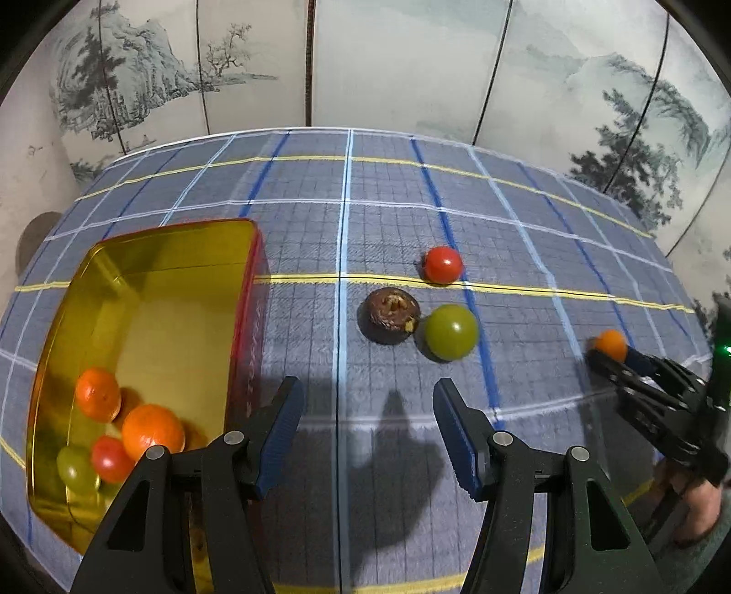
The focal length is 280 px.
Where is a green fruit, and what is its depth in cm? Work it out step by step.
Position in the image: (452, 332)
Edge pixels: (451, 304), (451, 360)
Apparent size = 360 - 304 = 56 px
Actual size ≈ 3.6 cm
Distance from the camera = focal length × actual size / apparent size = 280 × 3.6 / 56 = 18.0 cm
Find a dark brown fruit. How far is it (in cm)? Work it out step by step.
Position in the image: (389, 314)
Edge pixels: (360, 307), (417, 324)
Apparent size = √((417 - 360)² + (324 - 307)²) = 59 px
Actual size ≈ 3.9 cm
Distance from the camera = focal length × actual size / apparent size = 280 × 3.9 / 59 = 18.5 cm
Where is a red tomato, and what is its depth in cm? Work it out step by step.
Position in the image: (442, 262)
Edge pixels: (424, 263), (463, 267)
Apparent size = √((463 - 424)² + (267 - 263)²) = 39 px
Actual size ≈ 3.1 cm
Distance from the camera = focal length × actual size / apparent size = 280 × 3.1 / 39 = 22.3 cm
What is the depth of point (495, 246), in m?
0.262
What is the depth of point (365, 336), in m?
0.190
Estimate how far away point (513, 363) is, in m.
0.188
